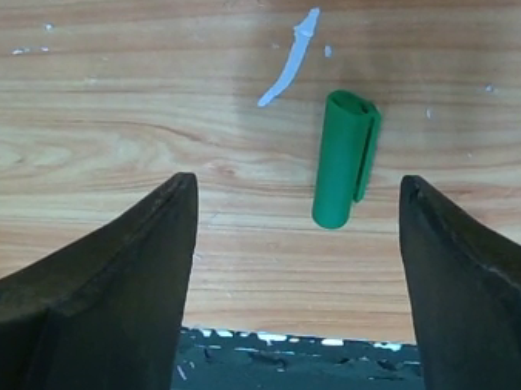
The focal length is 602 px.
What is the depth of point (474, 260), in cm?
9.1
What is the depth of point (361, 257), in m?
0.19
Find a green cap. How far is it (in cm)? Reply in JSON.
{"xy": [345, 157], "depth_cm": 15.8}
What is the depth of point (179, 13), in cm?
15.7
